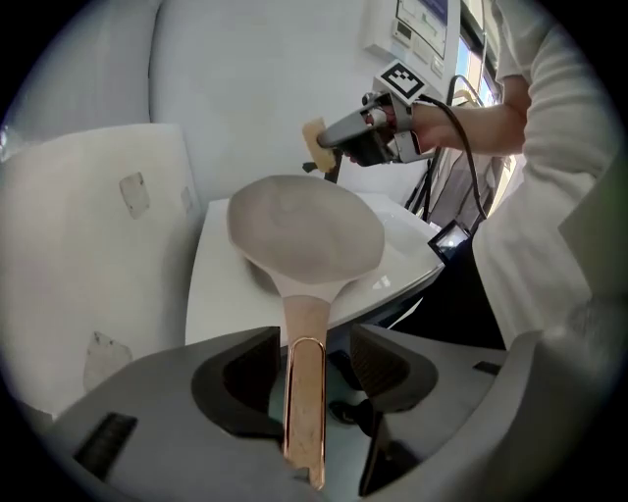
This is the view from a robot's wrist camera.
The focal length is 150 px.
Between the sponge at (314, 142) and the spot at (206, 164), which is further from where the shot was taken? the spot at (206, 164)
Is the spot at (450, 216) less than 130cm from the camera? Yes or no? yes
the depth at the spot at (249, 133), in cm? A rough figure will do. ~33cm
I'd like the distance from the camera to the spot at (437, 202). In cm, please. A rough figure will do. ~73cm
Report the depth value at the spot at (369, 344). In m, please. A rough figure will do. ~0.07m
